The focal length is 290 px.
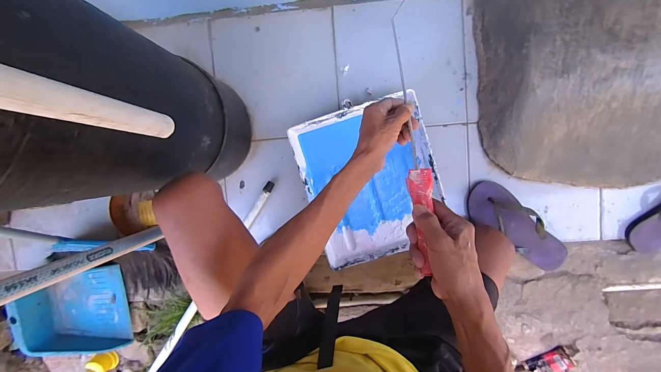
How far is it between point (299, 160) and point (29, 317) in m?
0.84

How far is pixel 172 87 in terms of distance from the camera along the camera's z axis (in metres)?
0.41

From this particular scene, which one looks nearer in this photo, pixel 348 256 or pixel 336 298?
pixel 336 298

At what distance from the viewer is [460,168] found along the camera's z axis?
698mm

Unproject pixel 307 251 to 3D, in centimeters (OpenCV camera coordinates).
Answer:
(-3.1, 8.8, 38.0)

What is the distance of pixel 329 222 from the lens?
390 millimetres

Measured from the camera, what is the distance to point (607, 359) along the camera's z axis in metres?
0.74

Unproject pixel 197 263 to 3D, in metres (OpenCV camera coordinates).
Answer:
(-0.192, 0.112, 0.413)

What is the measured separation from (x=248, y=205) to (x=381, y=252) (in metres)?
0.35

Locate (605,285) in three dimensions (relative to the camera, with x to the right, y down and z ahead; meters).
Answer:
(0.674, 0.244, 0.702)

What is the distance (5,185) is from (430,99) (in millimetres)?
706

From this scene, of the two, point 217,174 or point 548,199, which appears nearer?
point 217,174

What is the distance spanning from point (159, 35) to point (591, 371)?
1.38 metres

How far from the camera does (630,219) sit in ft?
2.21

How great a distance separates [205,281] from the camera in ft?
1.38

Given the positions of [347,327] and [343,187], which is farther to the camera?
[347,327]

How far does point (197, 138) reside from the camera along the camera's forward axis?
473 millimetres

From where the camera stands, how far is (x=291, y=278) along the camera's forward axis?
1.215 feet

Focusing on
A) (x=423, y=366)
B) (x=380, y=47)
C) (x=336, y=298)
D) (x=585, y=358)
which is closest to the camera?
(x=423, y=366)

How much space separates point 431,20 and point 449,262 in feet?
1.91

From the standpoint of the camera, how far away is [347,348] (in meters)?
0.46

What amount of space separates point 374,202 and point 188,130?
0.42 m

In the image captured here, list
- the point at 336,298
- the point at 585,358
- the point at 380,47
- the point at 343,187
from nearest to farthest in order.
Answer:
the point at 343,187 → the point at 336,298 → the point at 380,47 → the point at 585,358
